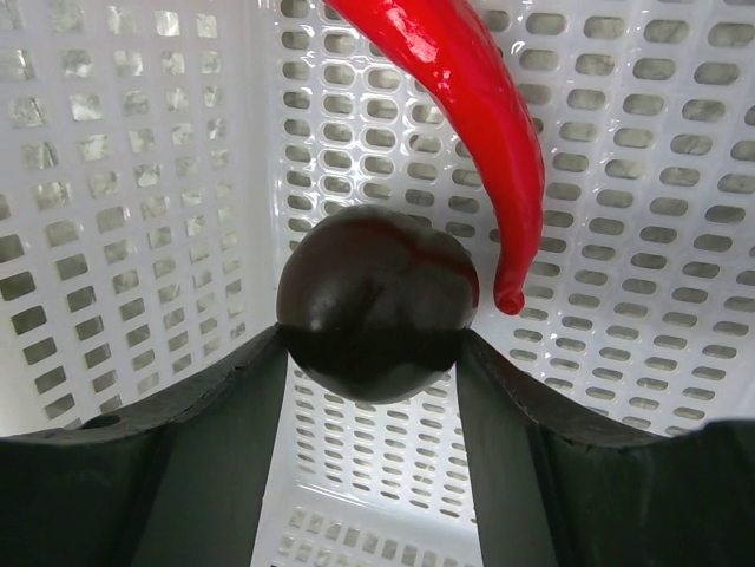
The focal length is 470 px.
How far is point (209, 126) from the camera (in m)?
0.154
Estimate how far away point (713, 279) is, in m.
0.150
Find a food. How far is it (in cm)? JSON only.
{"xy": [379, 292], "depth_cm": 12.5}
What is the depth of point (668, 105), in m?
0.133
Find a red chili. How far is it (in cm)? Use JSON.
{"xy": [439, 40], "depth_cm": 11.6}
